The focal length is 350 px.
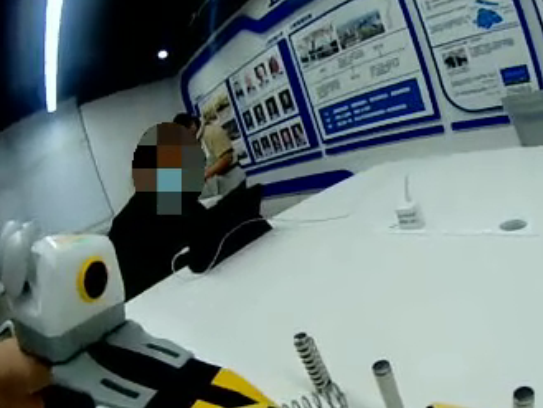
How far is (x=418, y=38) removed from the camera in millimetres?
2031

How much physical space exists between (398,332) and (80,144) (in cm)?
493.4

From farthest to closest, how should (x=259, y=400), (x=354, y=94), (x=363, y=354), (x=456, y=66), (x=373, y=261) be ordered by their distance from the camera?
(x=354, y=94) → (x=456, y=66) → (x=373, y=261) → (x=363, y=354) → (x=259, y=400)

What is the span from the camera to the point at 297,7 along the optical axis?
2.739 metres

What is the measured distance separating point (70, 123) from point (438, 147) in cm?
451.3

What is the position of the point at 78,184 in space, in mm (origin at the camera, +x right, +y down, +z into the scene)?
(-2655, -336, 4207)

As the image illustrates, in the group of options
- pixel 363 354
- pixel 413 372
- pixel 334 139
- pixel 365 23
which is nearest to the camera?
pixel 413 372

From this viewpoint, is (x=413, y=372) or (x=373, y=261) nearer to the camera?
(x=413, y=372)

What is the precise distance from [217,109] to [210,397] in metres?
4.447

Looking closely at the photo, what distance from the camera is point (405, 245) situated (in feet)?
1.581

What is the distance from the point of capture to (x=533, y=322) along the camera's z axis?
8.54 inches

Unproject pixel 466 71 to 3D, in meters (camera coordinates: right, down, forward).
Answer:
(1.187, -0.897, 1.865)

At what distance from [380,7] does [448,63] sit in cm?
66.6

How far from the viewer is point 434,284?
34.8 cm

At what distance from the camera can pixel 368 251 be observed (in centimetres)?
51.3

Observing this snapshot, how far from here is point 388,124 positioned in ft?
8.284

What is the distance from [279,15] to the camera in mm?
2936

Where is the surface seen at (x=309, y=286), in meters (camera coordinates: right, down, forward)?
(0.052, 0.115, 0.473)

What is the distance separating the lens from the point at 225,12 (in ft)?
11.586

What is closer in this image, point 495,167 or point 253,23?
point 495,167

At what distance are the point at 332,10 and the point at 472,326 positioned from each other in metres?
2.801

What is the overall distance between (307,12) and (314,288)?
2845 mm

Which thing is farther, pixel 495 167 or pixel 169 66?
pixel 169 66
